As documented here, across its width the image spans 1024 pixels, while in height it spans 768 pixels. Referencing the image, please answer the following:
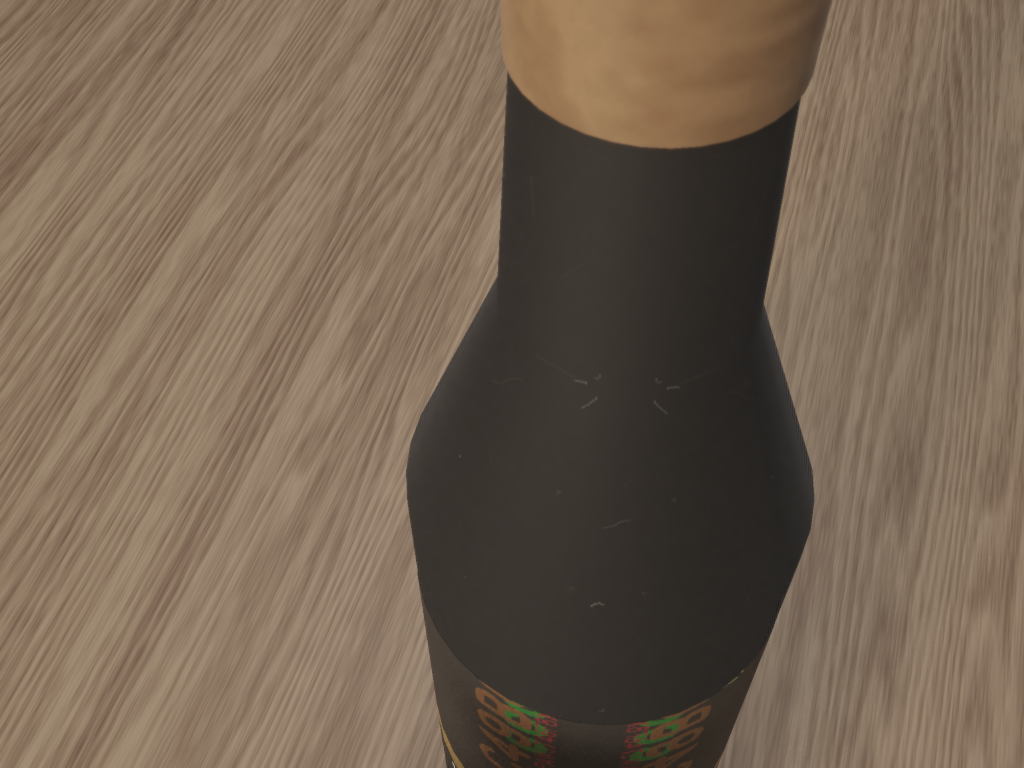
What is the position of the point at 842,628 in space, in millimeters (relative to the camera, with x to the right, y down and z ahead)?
(86, 64, 307)

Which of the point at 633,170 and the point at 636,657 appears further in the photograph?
the point at 636,657

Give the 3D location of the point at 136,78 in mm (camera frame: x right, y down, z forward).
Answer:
(-141, -115, 442)

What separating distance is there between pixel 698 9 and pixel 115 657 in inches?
10.28

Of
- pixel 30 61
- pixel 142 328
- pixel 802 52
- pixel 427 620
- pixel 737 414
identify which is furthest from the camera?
pixel 30 61

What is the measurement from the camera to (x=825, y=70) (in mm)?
442

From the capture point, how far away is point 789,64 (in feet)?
0.33

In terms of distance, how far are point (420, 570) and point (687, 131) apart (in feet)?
0.31

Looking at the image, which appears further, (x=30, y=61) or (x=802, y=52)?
(x=30, y=61)

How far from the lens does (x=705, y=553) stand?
5.81 inches

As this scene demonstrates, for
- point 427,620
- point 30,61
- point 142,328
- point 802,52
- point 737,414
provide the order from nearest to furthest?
point 802,52 → point 737,414 → point 427,620 → point 142,328 → point 30,61

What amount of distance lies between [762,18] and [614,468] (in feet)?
0.19

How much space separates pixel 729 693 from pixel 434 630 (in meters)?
0.05

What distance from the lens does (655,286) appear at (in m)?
0.12

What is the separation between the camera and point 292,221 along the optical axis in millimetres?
396

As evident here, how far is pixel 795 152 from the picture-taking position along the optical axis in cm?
41.6

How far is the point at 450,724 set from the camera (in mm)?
214

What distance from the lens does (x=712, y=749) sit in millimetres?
205

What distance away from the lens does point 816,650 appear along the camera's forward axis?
0.30 meters

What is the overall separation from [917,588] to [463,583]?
194 mm

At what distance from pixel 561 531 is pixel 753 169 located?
0.178 ft

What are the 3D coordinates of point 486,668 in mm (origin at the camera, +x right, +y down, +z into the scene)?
(-4, 42, 173)
